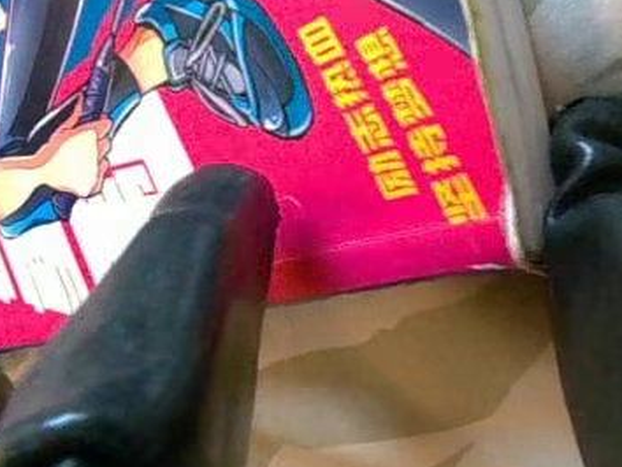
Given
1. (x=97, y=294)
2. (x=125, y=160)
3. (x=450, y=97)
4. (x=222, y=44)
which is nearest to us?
(x=97, y=294)

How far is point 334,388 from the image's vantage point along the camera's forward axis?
123 mm

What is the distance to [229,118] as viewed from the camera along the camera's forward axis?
11.5cm

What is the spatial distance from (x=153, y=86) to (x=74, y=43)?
2.5 centimetres

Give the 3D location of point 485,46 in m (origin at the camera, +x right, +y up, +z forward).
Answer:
(0.021, 0.023, 0.084)

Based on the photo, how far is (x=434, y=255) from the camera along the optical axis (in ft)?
0.318

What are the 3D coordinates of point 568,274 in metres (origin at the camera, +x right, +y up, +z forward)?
(0.032, -0.005, 0.084)

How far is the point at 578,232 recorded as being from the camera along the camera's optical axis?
82 millimetres

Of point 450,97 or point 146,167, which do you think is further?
point 146,167

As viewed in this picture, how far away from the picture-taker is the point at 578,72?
0.277 ft

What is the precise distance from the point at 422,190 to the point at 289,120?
2.5 centimetres

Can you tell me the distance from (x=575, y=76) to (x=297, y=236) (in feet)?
0.161

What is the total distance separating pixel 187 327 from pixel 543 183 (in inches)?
1.95

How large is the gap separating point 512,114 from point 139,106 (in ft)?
0.238

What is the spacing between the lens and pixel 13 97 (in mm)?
161

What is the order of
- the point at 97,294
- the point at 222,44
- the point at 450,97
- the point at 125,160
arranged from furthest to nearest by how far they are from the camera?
the point at 125,160 > the point at 222,44 > the point at 450,97 > the point at 97,294

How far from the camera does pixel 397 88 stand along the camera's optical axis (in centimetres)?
9.3

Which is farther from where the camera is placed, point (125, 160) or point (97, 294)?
point (125, 160)

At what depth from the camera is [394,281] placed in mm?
100

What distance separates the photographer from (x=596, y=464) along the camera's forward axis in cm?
8.6

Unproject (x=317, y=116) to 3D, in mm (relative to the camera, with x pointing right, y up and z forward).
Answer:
(1, 17, 103)

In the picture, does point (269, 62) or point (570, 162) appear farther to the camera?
point (269, 62)

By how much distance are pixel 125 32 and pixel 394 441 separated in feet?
0.288
